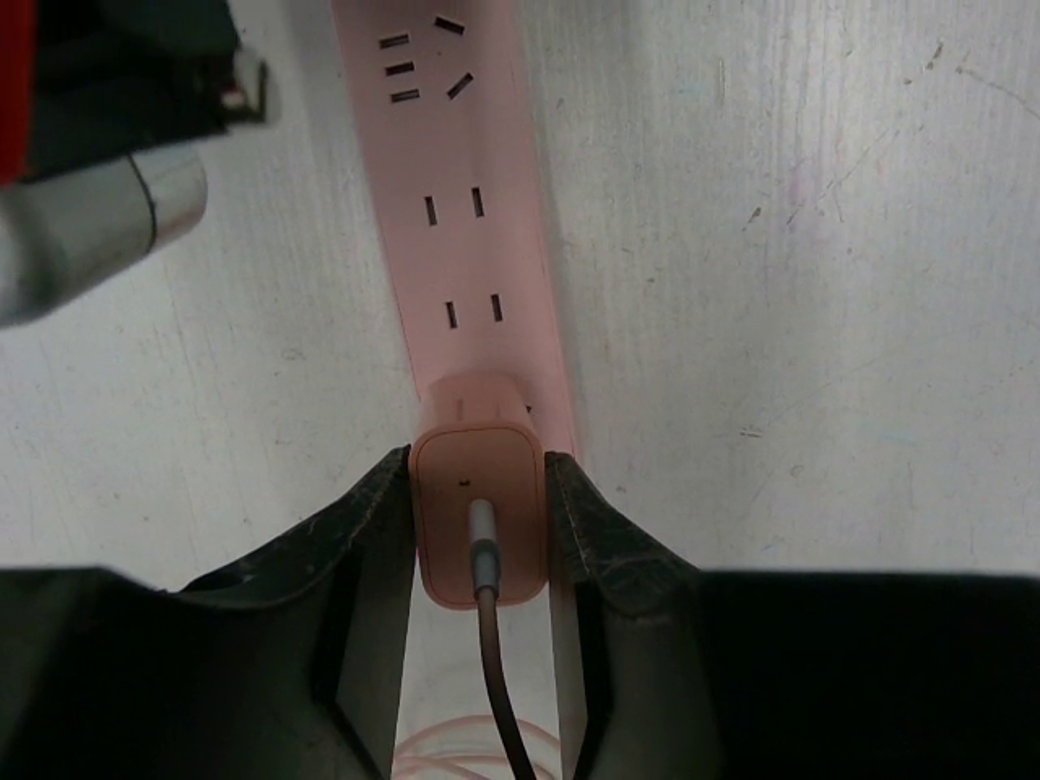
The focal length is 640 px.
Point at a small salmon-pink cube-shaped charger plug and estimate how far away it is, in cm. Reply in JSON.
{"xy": [478, 447], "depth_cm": 13.0}
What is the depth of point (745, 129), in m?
0.18
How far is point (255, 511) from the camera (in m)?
0.23
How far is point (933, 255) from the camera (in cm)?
17.8
